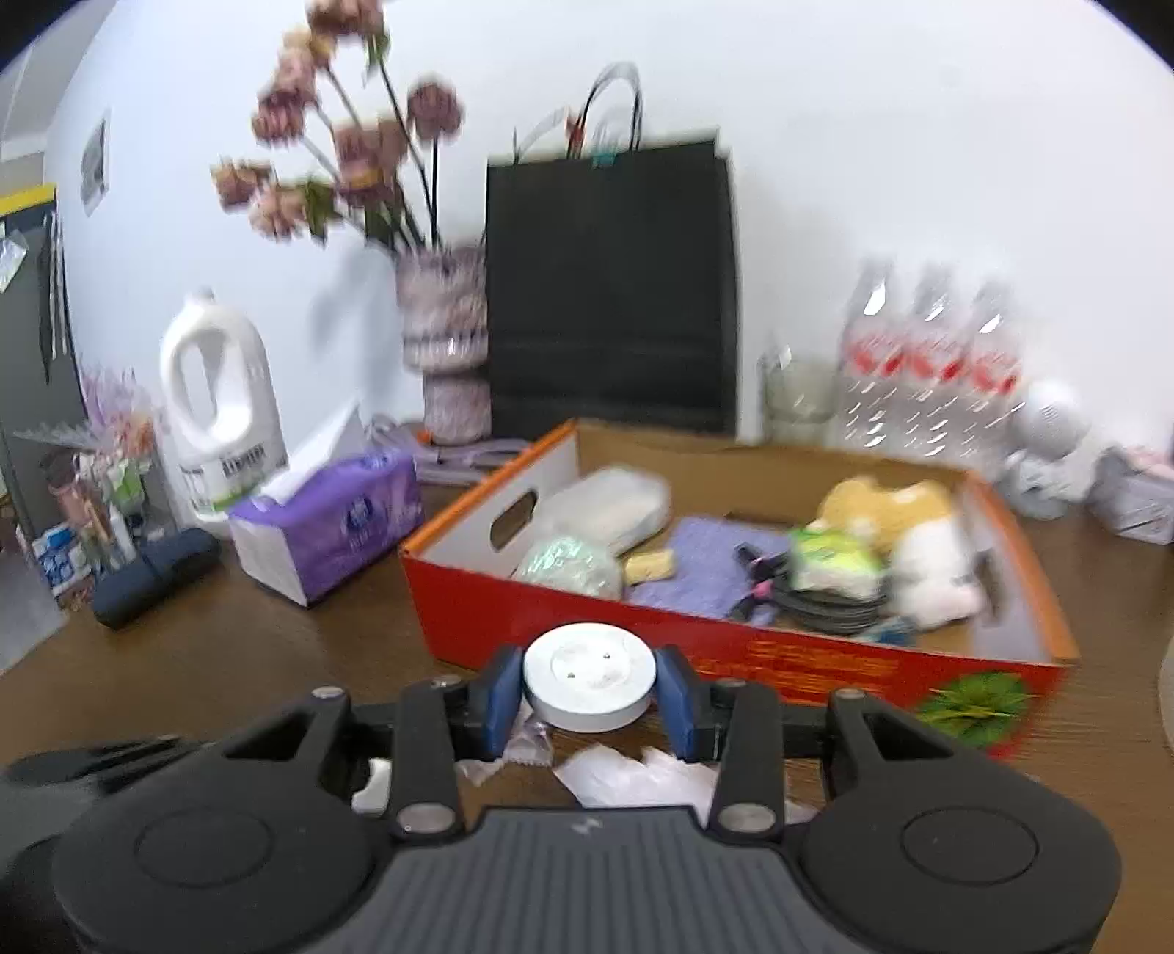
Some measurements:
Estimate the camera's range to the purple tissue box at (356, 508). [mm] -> Approx. 379 millimetres
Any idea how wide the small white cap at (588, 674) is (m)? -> Approx. 0.031 metres
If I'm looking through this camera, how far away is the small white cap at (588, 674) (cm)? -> Approx. 12.8 centimetres
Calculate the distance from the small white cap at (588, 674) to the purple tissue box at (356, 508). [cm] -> Approx. 30.8 centimetres
